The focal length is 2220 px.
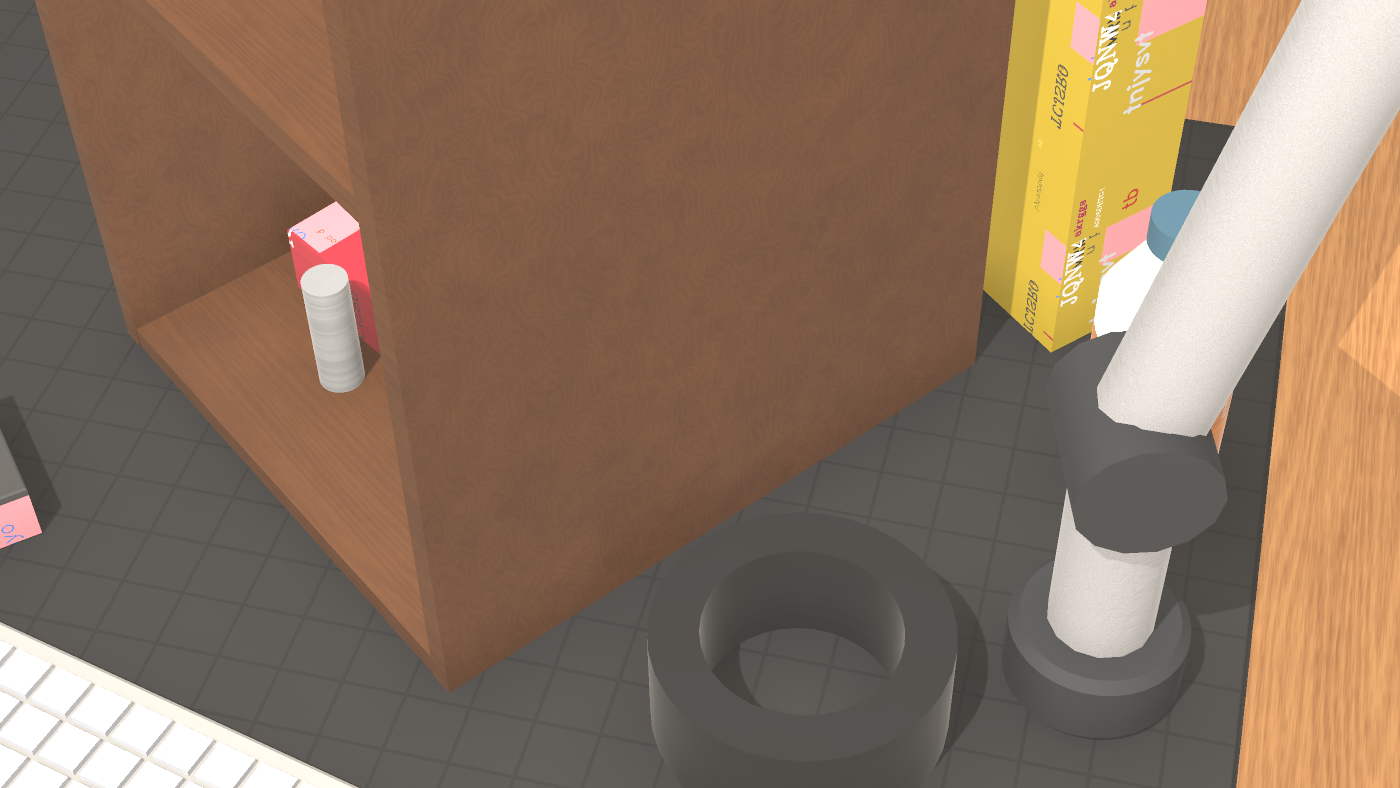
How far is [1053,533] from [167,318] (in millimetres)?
401

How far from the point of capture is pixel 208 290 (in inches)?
39.31

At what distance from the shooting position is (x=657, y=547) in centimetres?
89.6

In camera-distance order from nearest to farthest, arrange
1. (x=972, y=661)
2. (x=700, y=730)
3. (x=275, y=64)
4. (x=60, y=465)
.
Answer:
(x=275, y=64)
(x=700, y=730)
(x=972, y=661)
(x=60, y=465)

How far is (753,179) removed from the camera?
79.4 centimetres

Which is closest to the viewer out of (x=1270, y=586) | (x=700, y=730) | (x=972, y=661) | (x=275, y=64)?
(x=275, y=64)

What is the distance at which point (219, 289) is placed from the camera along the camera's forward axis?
1.001 meters

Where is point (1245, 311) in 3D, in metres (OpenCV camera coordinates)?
(0.171, -0.026, 0.694)

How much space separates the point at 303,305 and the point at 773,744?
335 mm

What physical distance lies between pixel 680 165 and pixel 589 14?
8.7 centimetres

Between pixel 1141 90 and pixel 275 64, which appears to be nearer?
pixel 275 64

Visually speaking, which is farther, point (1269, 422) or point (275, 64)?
point (1269, 422)

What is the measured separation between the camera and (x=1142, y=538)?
2.494ft

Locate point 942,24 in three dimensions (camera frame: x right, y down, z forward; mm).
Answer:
(89, -136, 814)

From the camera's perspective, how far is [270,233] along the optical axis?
1003 millimetres

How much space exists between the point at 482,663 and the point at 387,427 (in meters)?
0.130

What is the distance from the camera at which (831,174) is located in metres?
0.824

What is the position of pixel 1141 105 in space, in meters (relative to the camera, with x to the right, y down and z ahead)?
(0.180, -0.117, 0.901)

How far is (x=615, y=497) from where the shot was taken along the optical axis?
855 mm

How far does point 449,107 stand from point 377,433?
0.292 m

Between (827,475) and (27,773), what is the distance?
1.117 ft

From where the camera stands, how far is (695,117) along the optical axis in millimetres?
752

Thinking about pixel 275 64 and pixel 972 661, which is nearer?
pixel 275 64
